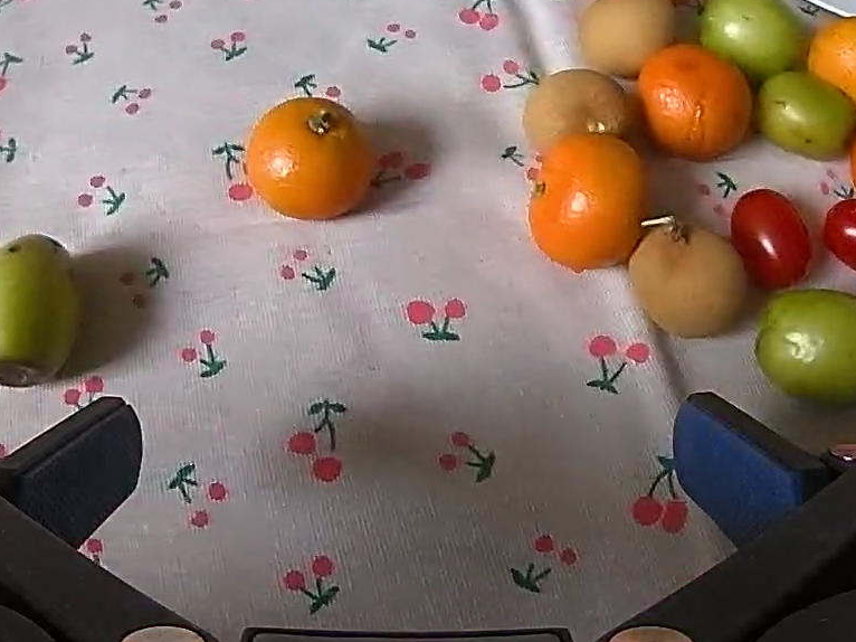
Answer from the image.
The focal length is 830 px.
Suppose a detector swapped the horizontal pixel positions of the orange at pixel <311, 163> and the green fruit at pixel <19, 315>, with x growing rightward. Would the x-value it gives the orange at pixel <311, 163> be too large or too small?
too small
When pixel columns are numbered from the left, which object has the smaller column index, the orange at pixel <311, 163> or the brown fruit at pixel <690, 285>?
the orange
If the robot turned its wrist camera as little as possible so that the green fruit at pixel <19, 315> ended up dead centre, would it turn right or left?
left
